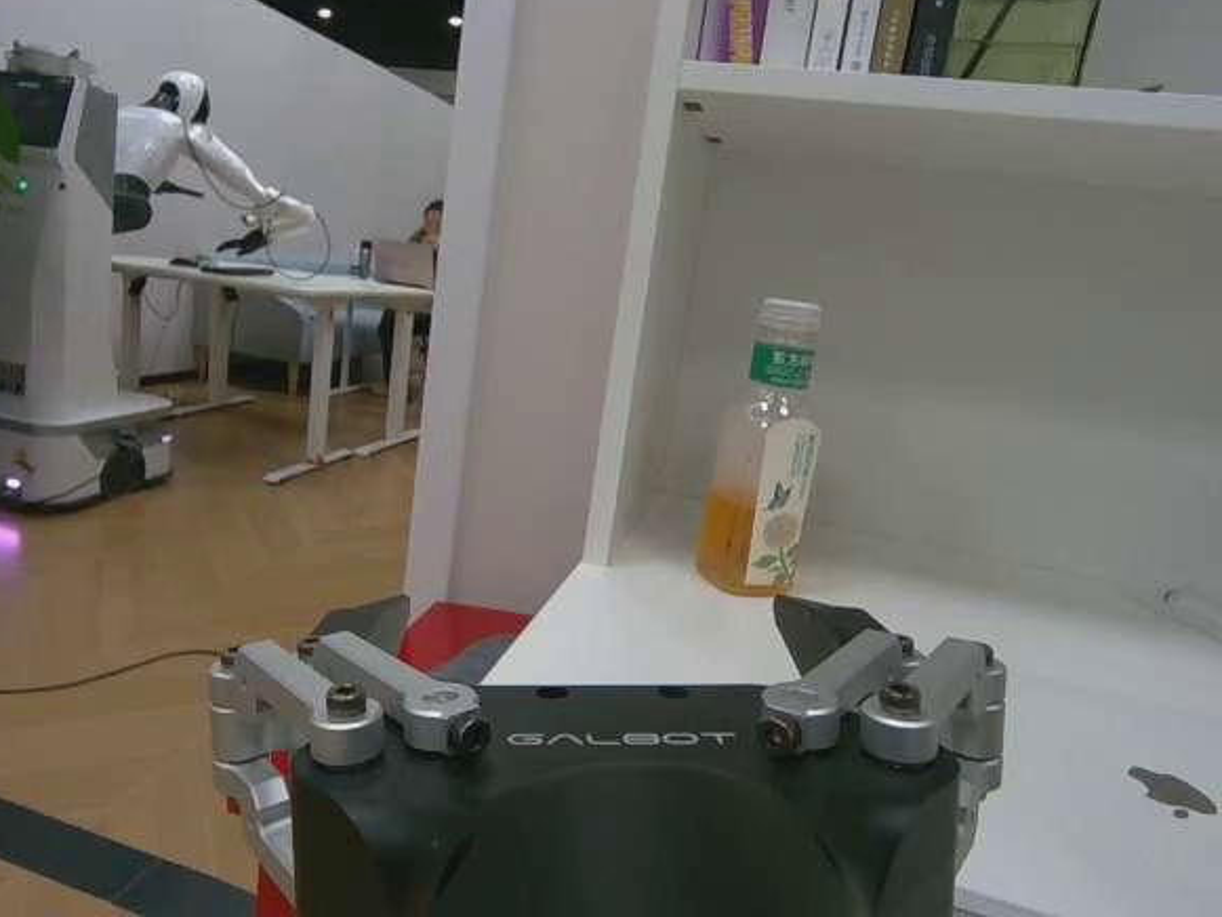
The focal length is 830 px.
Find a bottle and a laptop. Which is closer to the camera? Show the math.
Bottle: pixel (770, 442), depth ≈ 54.7 cm
Laptop: pixel (402, 263), depth ≈ 441.1 cm
Depths: 54.7 < 441.1
Closer to the camera: bottle
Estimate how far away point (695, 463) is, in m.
0.804
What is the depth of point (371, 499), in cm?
306.0
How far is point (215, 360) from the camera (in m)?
4.038
